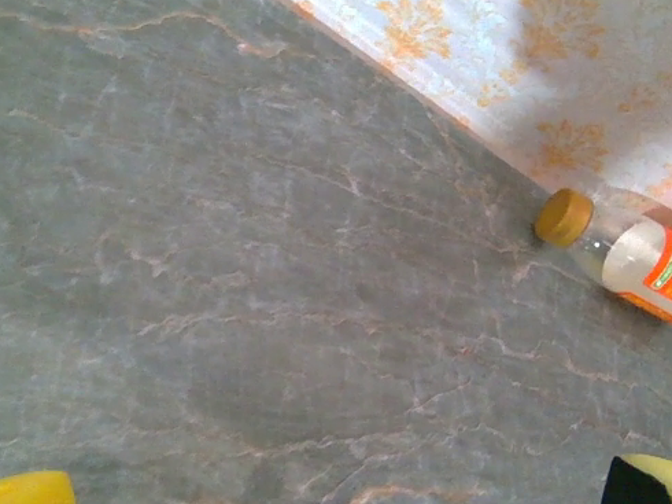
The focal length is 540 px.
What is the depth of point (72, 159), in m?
0.282
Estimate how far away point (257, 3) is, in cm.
36.8
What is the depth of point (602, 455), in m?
0.363
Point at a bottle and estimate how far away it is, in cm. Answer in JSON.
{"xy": [621, 249], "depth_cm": 38.2}
